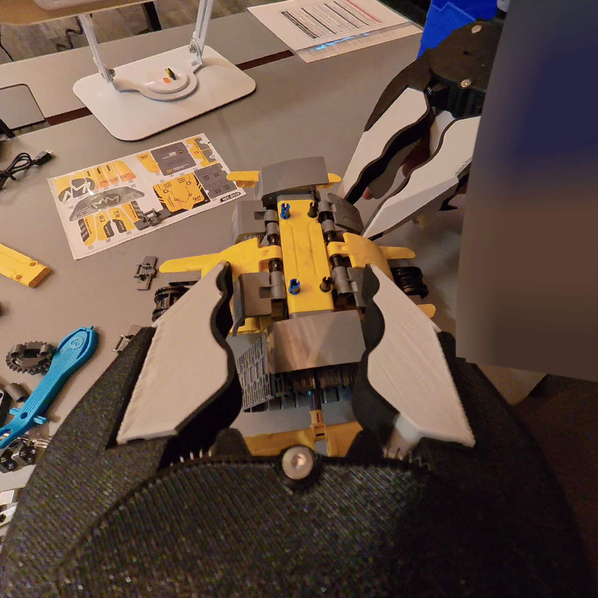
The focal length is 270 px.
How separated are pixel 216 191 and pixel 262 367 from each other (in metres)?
0.258

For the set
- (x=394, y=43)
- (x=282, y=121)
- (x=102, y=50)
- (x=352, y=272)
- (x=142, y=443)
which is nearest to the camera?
(x=142, y=443)

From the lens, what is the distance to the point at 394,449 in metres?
0.069

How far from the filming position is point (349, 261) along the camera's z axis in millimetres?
149

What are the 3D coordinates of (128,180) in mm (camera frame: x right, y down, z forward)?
(-204, -143, 318)

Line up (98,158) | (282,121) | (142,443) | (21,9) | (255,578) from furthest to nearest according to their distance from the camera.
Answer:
(282,121) > (98,158) > (21,9) > (142,443) > (255,578)

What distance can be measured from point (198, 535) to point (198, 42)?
56.6 centimetres

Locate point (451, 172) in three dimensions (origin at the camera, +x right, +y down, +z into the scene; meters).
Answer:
(0.090, -0.075, 0.154)

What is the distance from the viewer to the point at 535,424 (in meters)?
0.208

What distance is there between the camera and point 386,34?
0.505m

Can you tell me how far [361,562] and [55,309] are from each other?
12.41 inches

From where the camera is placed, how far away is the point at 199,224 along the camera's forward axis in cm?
29.8

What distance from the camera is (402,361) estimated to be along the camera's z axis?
3.11 inches

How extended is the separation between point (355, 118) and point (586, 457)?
0.450 metres

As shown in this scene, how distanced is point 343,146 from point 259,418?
0.357 meters

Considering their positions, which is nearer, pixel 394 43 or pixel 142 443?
pixel 142 443

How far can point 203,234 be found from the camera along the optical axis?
0.958ft

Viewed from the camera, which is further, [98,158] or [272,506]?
[98,158]

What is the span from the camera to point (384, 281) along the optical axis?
116 mm

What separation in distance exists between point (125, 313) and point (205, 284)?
18.7 centimetres

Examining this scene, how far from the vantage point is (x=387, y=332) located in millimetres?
90

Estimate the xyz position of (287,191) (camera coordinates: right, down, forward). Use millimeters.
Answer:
(-7, -65, 159)

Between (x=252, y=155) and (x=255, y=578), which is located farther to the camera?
(x=252, y=155)
